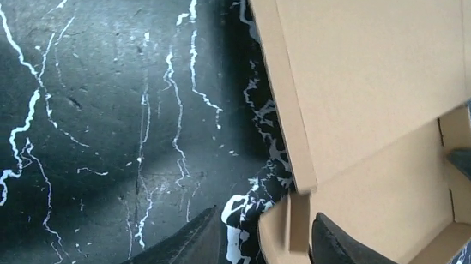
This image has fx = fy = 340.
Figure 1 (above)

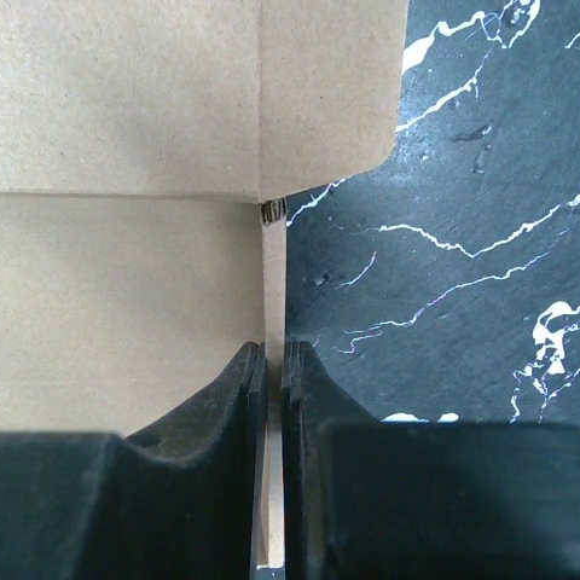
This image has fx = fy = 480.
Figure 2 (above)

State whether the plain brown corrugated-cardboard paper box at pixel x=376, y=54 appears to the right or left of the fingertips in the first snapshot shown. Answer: right
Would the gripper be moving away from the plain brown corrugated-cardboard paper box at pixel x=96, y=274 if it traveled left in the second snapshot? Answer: no
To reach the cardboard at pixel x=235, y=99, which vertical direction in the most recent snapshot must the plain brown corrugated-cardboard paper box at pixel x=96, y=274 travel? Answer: up
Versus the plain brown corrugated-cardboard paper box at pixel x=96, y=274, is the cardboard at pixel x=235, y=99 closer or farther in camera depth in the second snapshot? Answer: closer
